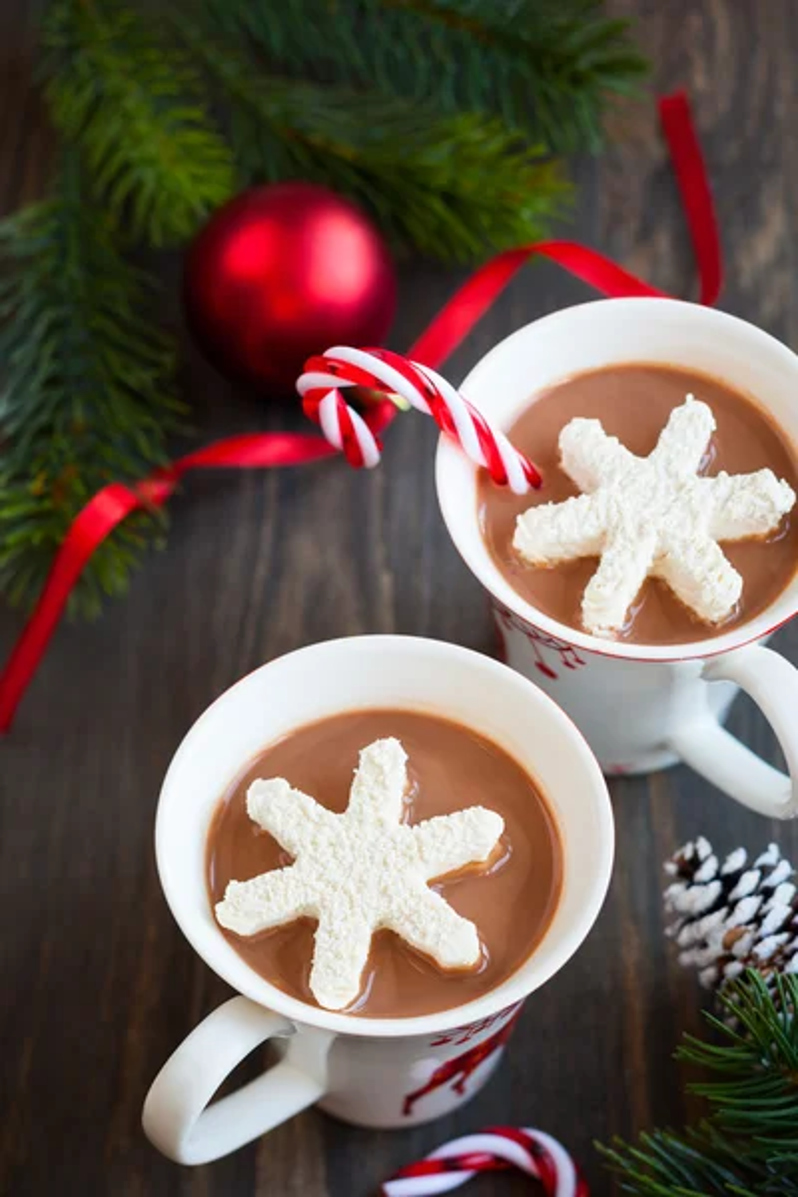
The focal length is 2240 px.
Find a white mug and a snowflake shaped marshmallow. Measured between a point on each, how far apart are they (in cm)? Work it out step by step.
White mug: pixel (340, 1040), depth ≈ 43.7 cm
Snowflake shaped marshmallow: pixel (362, 872), depth ≈ 44.4 cm
Difference across the image ≈ 3.2 cm
Depth difference = 44.4 - 43.7 = 0.7 cm
Straight-line distance = sqrt(difference across the image^2 + depth difference^2) = sqrt(3.2^2 + 0.7^2) = 3.3 cm
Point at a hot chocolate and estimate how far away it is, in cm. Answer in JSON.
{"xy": [427, 795], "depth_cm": 46.7}
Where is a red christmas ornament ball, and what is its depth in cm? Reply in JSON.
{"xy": [286, 282], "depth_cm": 54.3}
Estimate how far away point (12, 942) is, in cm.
51.4
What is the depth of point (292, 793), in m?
0.456
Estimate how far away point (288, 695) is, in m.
0.470
